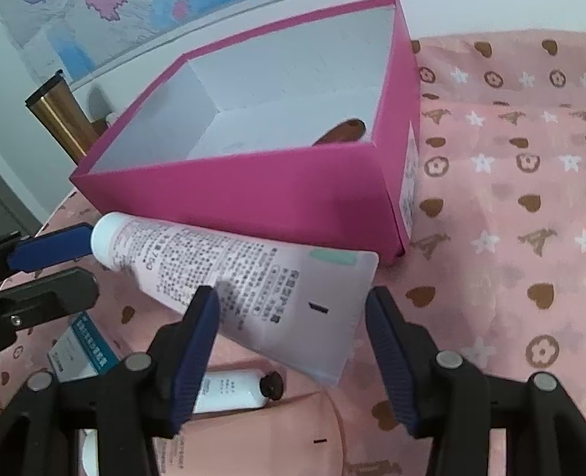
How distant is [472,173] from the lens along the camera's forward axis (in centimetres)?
24.2

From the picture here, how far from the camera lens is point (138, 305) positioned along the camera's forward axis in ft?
0.942

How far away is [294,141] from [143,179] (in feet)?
0.569

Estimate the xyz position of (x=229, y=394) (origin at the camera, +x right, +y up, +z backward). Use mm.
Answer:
(-36, -91, -184)

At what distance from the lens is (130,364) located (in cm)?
7.5

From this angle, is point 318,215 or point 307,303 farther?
point 318,215

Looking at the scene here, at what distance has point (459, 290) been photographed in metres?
0.193

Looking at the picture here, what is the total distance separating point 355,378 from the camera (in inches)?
7.25

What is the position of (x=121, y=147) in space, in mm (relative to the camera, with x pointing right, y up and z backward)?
(-186, 95, -333)

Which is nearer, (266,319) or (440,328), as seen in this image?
(266,319)

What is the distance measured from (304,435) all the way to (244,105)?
40.8 cm

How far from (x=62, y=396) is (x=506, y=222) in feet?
0.827

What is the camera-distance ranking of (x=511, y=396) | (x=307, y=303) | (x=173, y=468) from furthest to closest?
(x=173, y=468)
(x=307, y=303)
(x=511, y=396)

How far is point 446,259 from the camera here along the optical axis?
0.210 metres

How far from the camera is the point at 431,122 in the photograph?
0.297 metres

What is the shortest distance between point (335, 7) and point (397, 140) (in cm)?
20.9

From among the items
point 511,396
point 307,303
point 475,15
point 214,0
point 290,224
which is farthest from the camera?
point 214,0

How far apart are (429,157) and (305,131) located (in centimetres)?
14.2

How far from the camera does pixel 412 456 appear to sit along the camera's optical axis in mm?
142

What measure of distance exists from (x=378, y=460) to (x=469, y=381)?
114 mm

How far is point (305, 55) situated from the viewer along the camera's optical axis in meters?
0.356

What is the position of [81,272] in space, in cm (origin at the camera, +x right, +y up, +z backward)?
(-8.4, -1.6, -12.0)

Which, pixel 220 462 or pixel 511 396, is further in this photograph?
pixel 220 462
